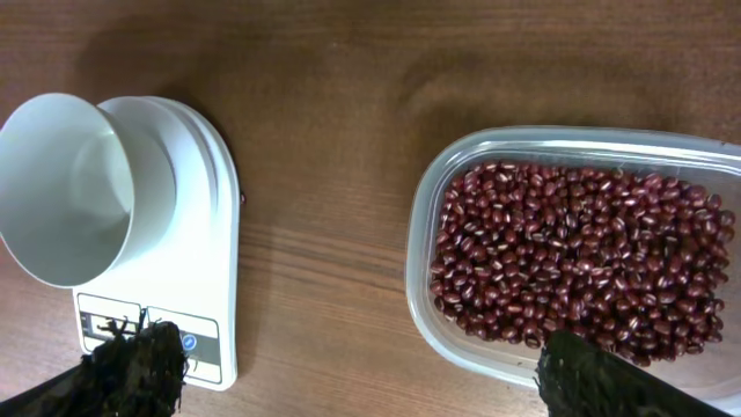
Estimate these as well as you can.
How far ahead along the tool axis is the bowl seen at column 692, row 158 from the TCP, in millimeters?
75 millimeters.

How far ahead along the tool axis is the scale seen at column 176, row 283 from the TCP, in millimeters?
163 millimeters.

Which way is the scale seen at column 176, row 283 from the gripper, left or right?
Left.

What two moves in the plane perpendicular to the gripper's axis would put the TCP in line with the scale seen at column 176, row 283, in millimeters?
Left by 147 millimeters and down by 100 millimeters.

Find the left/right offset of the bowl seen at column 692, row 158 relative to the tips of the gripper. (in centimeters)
Right by 13.2 centimeters.

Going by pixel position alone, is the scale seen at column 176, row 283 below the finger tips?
No.

